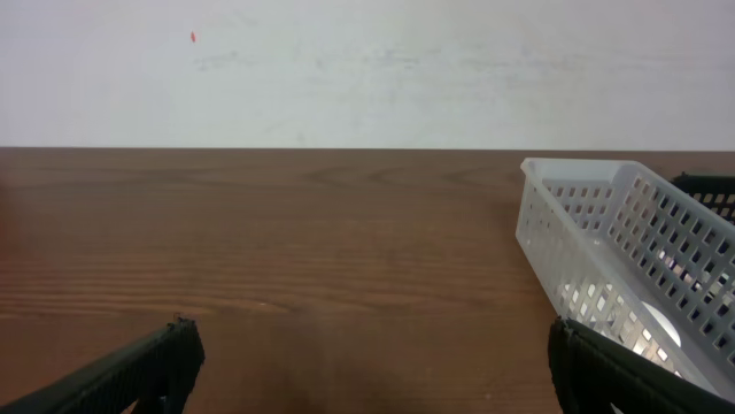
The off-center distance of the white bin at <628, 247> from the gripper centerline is 26.6 centimeters to the right.
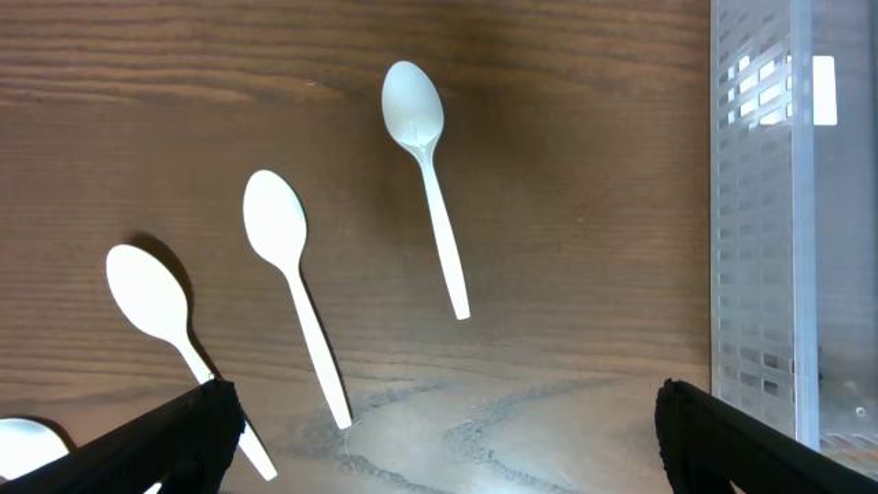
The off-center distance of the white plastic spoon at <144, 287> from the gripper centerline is 18.2 centimeters to the left.
